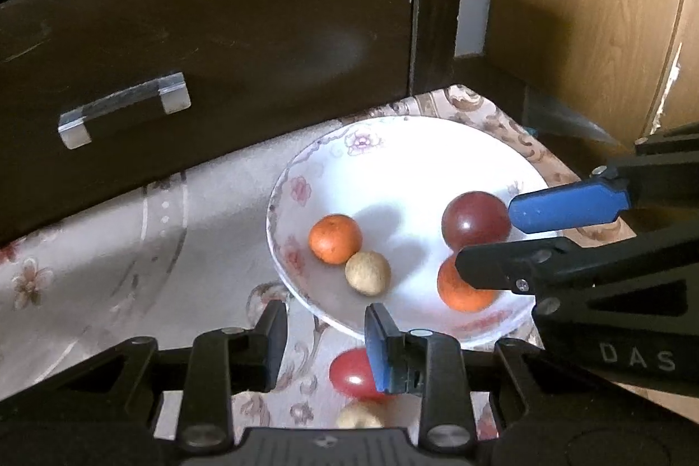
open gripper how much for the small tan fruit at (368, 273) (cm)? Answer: I'd put it at 2.4 cm.
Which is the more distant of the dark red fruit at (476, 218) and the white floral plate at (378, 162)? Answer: The white floral plate is further.
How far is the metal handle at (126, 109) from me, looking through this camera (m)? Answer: Estimated at 0.226 m.
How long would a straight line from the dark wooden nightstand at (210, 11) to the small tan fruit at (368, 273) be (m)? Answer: I'd say 0.180 m.
